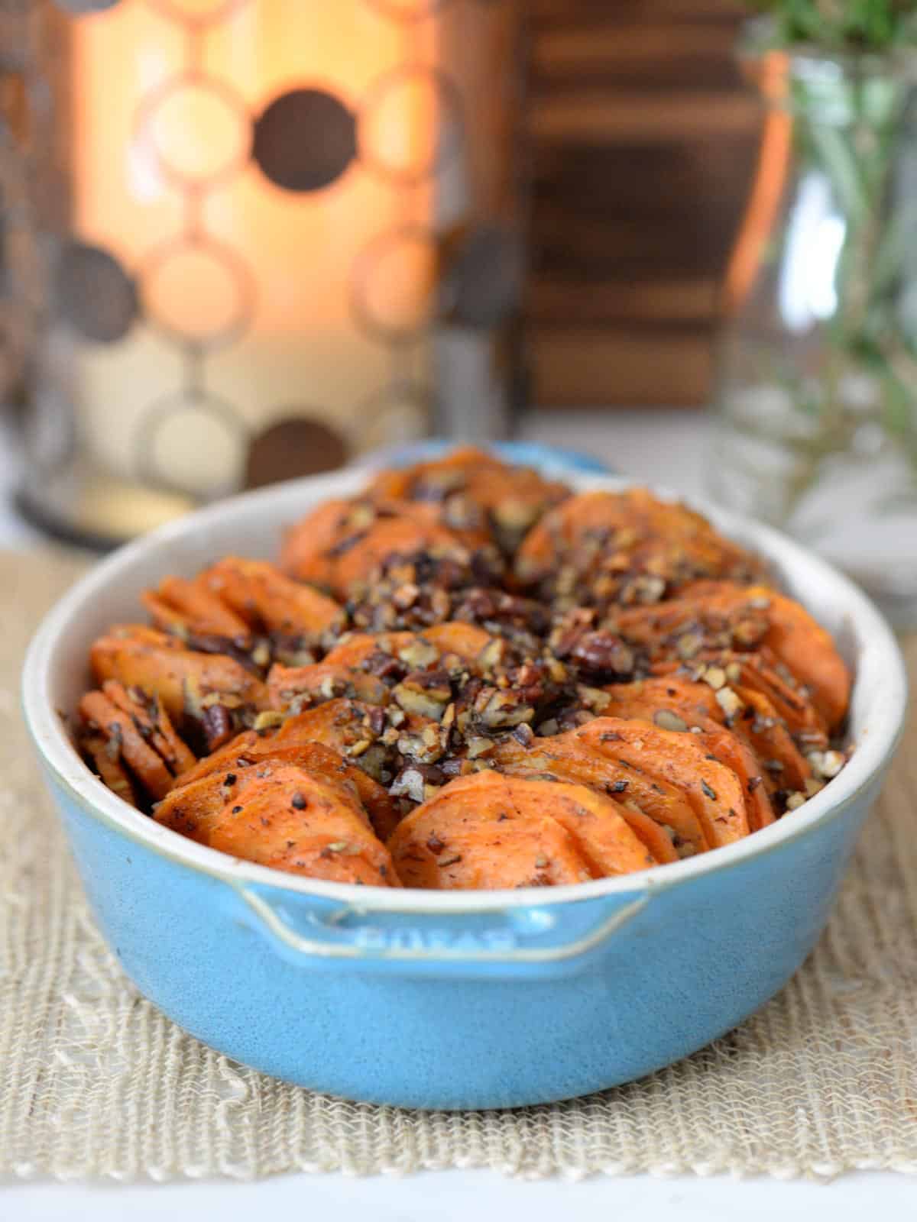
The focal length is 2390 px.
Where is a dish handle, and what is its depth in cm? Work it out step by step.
Pixel: (442, 934)
Endpoints: (247, 916), (621, 930)
Apparent size = √((621 − 247)² + (930 − 916)²) = 374 px
Real size ≈ 7.6 cm
Depth = focal length × real size ÷ apparent size = 2390 × 7.6 ÷ 374 = 48.6 cm
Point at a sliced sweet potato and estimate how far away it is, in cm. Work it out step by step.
Pixel: (513, 835)
Endpoints: (391, 837), (633, 835)
Apparent size = √((633 − 391)² + (837 − 835)²) = 242 px
Real size ≈ 5.1 cm
Depth = focal length × real size ÷ apparent size = 2390 × 5.1 ÷ 242 = 50.4 cm
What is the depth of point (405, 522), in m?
0.611
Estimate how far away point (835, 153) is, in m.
0.702
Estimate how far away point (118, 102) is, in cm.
69.9
